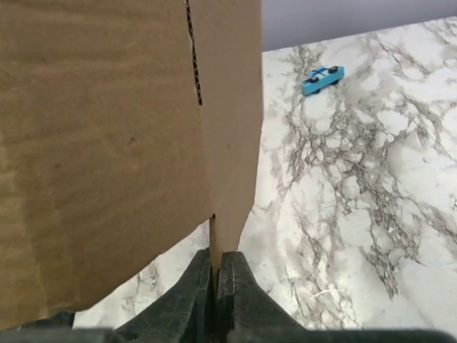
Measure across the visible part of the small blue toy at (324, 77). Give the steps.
Physical size ≈ 7.9 cm
Edge pixels: (302, 88), (343, 68)
Size in the image = √((343 - 302)² + (88 - 68)²) = 46 px
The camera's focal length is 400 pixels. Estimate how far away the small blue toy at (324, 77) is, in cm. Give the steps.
Depth = focal length × physical size / size in the image = 400 × 7.9 / 46 = 68.7 cm
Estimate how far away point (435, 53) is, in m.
0.686
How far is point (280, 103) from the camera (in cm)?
67.9
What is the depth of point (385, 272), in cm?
45.1
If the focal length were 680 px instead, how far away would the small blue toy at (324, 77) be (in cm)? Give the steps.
Depth = focal length × physical size / size in the image = 680 × 7.9 / 46 = 116.8 cm
